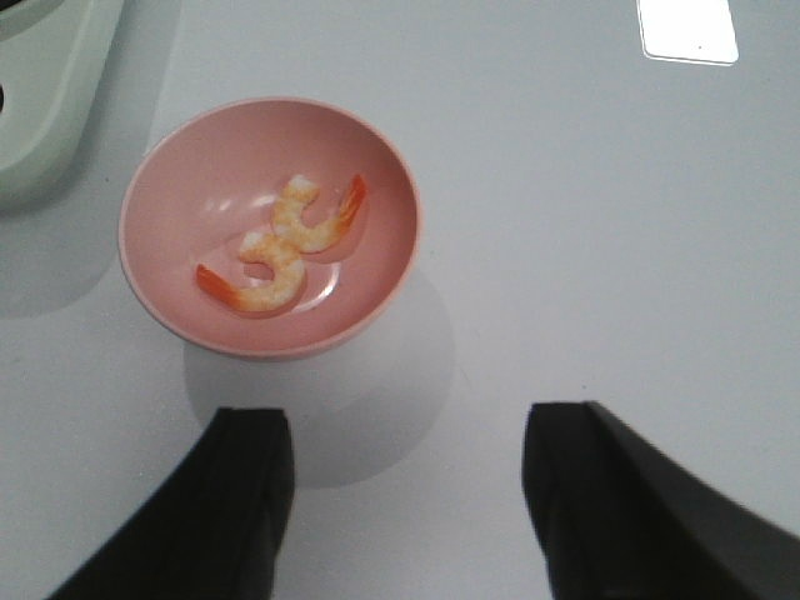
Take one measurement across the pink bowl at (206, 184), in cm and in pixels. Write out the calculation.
Real size ≈ 13.1 cm
Edge pixels: (119, 228), (419, 228)
Size in pixels = 419 - 119 = 300 px
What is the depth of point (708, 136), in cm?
38.7
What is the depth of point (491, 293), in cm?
33.4
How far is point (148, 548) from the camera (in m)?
0.082
